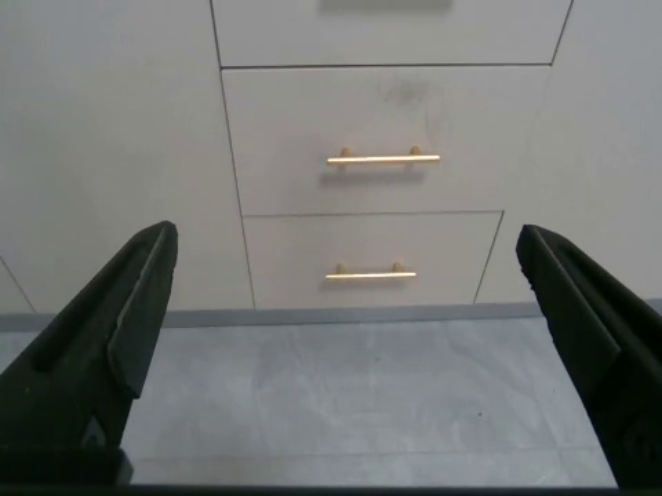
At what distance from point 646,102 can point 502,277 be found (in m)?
0.36

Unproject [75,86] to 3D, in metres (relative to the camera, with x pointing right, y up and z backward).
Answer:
(-0.320, 0.203, -0.550)

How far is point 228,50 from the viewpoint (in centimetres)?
53.4

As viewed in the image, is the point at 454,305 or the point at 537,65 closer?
the point at 537,65

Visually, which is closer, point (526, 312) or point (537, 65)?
point (537, 65)

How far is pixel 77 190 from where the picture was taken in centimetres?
65.6

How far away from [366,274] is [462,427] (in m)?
0.30

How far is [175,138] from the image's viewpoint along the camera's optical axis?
608 mm

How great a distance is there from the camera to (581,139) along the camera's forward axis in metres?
0.65

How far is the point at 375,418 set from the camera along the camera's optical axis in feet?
2.50

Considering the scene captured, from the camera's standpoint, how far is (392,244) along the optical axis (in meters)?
0.77

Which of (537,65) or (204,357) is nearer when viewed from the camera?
(537,65)

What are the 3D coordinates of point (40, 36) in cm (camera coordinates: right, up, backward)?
(-33.6, 24.5, -50.8)

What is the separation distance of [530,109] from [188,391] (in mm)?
699

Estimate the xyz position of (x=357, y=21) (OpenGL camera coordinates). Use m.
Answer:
(0.031, 0.263, -0.520)

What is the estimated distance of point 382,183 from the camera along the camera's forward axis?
681 millimetres

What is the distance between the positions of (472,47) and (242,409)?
64.7 cm

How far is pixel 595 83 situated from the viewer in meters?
0.59

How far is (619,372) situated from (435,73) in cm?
54.7

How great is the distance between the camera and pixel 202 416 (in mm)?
749

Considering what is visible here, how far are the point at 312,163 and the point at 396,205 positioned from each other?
15.5cm
